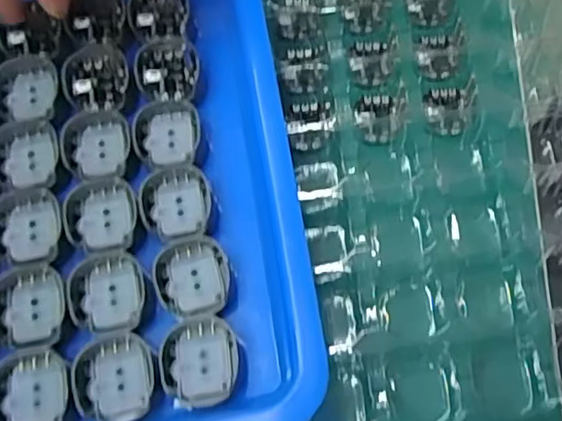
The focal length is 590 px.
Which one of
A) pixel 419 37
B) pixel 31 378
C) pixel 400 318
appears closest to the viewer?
pixel 31 378

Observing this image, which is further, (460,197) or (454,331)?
(460,197)

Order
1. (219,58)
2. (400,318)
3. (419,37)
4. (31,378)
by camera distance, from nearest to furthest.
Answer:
(31,378)
(400,318)
(219,58)
(419,37)

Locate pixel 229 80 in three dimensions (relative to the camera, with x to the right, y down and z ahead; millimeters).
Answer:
(-20, -53, 251)

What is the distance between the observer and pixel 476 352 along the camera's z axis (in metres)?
0.212

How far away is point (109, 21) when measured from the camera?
26.4cm

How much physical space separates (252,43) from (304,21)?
0.049 metres

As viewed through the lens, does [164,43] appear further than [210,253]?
Yes

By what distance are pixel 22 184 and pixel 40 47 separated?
2.44 inches

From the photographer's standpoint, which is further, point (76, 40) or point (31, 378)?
point (76, 40)

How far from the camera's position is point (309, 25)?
295 mm

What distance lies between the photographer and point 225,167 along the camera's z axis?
0.238m

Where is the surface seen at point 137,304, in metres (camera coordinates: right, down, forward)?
(-0.048, 0.033, 0.214)

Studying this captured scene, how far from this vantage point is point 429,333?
223 mm

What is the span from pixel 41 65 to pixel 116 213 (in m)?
0.074

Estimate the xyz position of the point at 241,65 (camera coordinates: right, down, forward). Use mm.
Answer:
(-15, -60, 255)

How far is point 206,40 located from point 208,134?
0.144ft

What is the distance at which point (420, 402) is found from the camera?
202mm

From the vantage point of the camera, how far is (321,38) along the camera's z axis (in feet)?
0.956

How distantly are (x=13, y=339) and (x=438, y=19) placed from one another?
22.7cm

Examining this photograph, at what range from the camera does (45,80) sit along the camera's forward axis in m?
0.257

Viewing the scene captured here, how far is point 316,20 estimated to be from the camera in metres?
0.296

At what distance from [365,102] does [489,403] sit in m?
0.144
